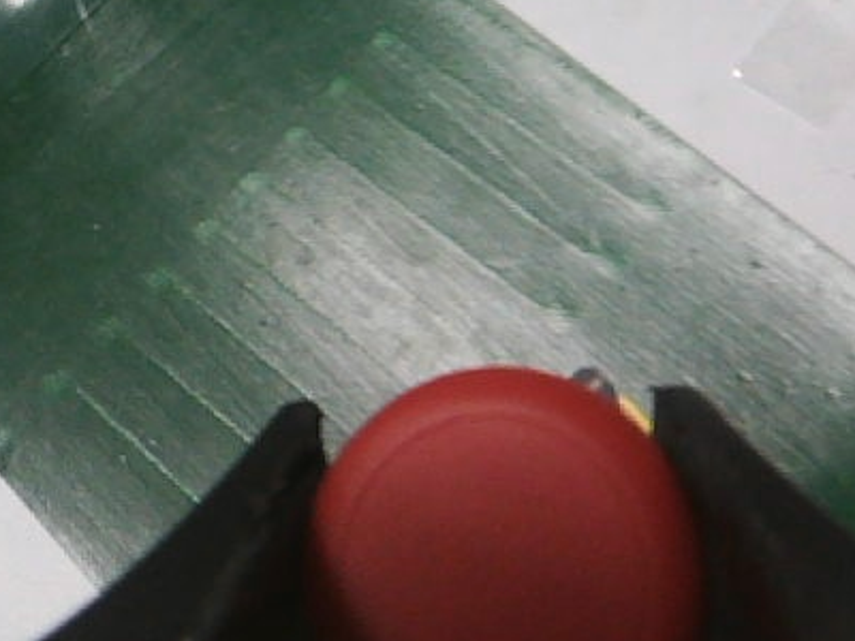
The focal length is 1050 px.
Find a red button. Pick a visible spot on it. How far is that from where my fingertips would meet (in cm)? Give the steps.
Where the fingertips would meet: at (507, 480), depth: about 11.7 cm
Red button: at (503, 580), depth: about 8.5 cm
Ahead = object depth - fingertip depth = 8.5 - 11.7 = -3.2 cm
Right of the fingertips: about -0.1 cm
Down from the fingertips: about -0.1 cm
Total distance = sqrt(ahead^2 + right^2 + down^2) = sqrt((-3.2)^2 + (-0.1)^2 + (-0.1)^2) = 3.2 cm
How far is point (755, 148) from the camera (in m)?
0.29
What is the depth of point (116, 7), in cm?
25.2
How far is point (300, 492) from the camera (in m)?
0.09
